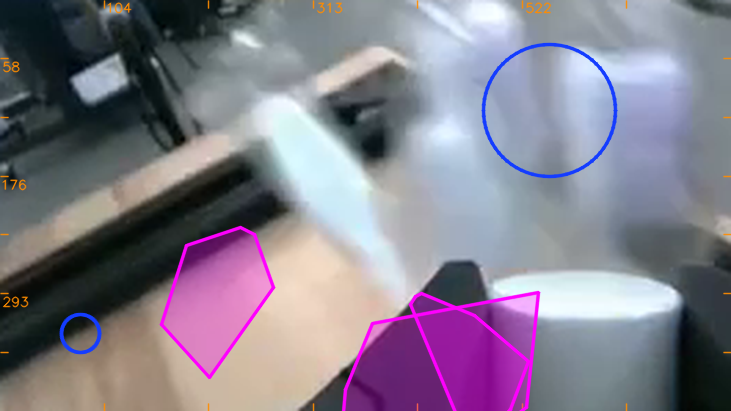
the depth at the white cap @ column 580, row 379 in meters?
0.1 metres
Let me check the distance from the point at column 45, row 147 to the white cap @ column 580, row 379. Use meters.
3.6 metres
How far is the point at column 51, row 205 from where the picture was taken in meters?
3.0 metres
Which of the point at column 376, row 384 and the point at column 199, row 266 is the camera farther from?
The point at column 199, row 266
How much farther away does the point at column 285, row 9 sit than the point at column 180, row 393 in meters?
3.5 metres
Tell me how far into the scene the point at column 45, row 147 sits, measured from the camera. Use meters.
3.5 metres
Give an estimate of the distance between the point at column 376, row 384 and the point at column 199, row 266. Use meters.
0.5 metres
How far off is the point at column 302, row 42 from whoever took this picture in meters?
3.5 metres
